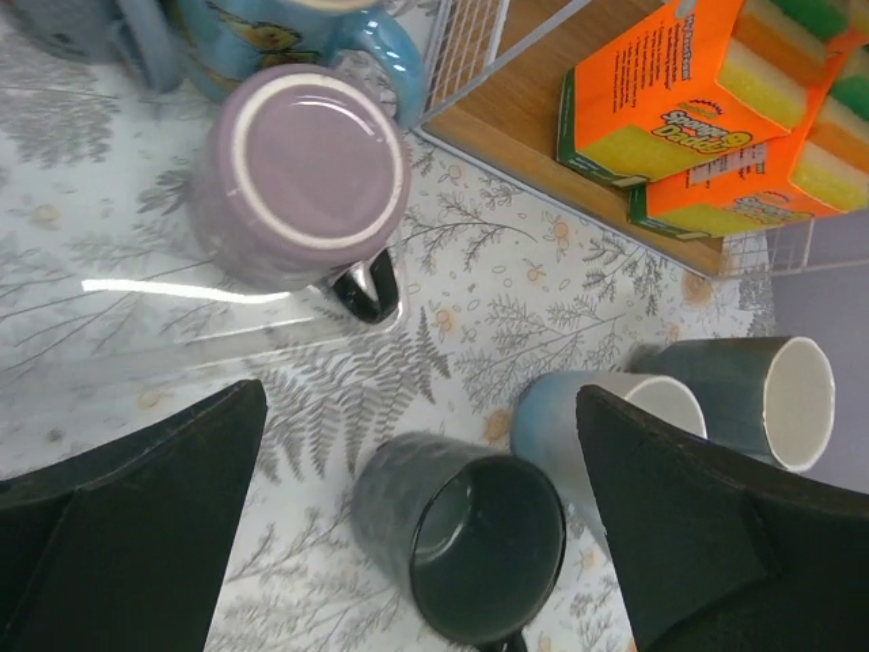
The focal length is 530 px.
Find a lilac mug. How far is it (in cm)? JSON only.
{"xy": [300, 169], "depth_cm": 20.9}
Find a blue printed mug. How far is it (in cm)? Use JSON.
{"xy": [300, 27], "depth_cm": 20.0}
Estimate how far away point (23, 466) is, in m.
0.237
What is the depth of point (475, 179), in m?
0.350
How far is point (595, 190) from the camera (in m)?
0.383
